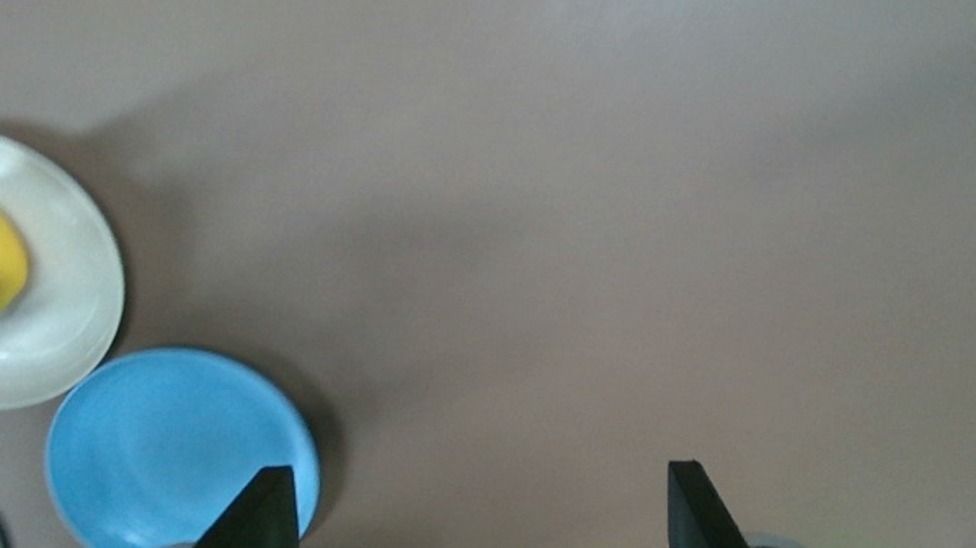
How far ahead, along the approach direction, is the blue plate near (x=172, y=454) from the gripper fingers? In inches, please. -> About 11.8 in.
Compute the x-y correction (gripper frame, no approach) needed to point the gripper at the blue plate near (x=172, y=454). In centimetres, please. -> 25.5 cm to the left, 13.6 cm down.
